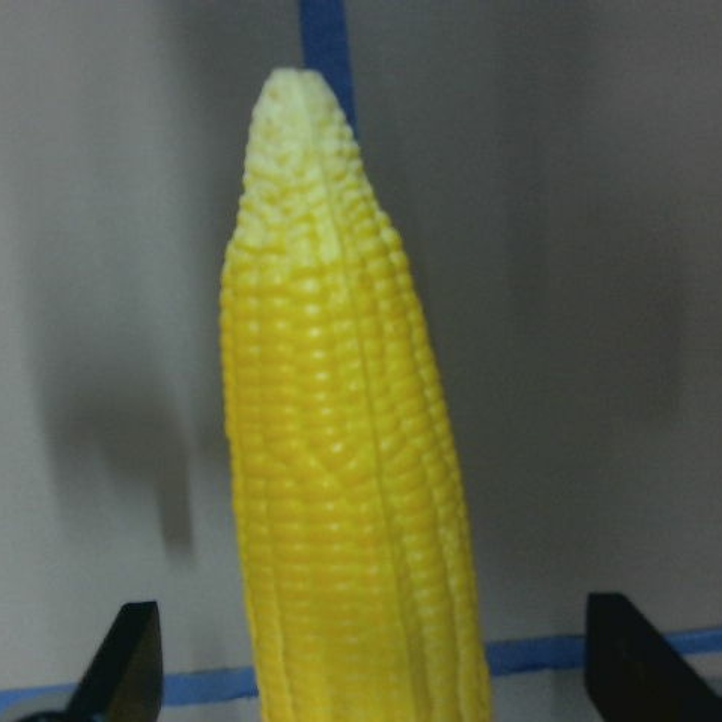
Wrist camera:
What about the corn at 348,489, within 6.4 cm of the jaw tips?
yes

